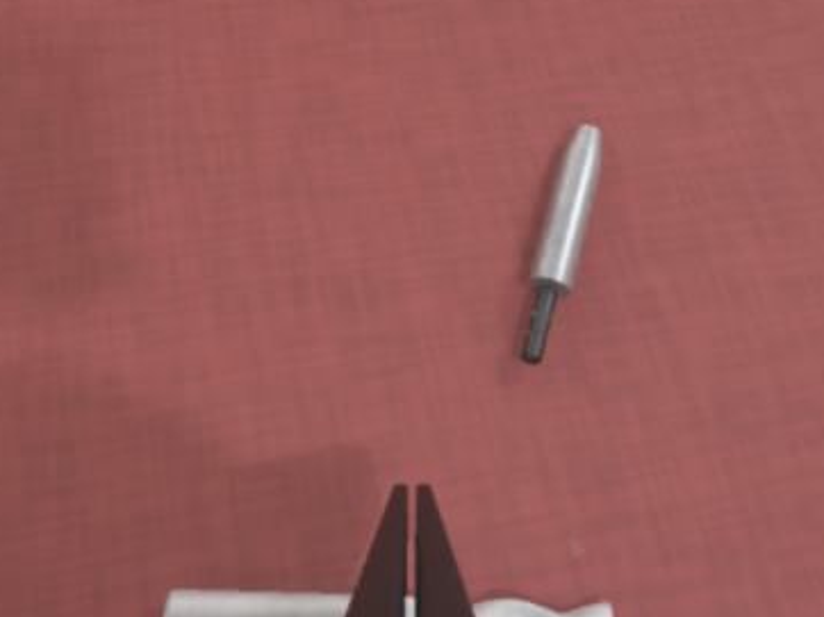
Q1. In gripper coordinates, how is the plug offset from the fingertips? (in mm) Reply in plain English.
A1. Looks like 26 millimetres right, 29 millimetres up and 43 millimetres forward.

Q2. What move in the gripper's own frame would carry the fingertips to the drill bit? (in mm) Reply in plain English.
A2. Looks like 11 millimetres left, 16 millimetres down and 3 millimetres forward.

